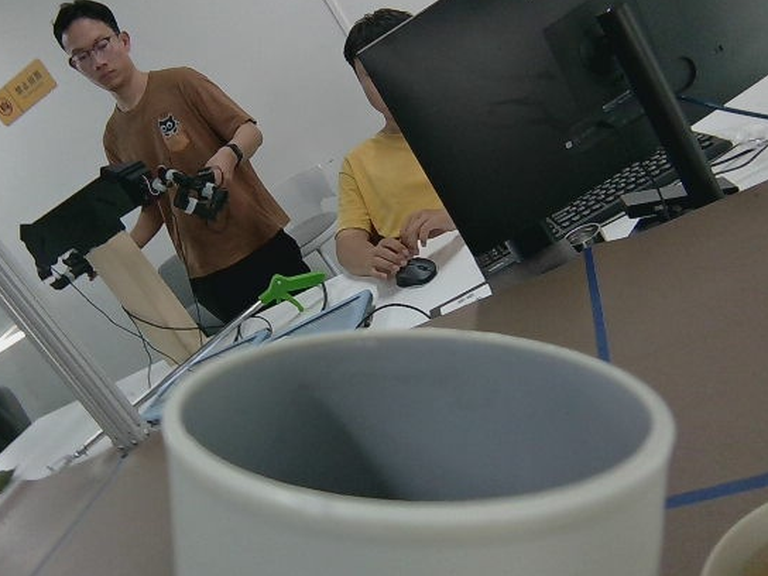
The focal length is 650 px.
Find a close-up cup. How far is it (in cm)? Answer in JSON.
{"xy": [412, 463], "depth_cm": 15.4}
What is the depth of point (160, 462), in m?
0.991
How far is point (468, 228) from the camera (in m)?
0.879
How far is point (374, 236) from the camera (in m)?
1.735
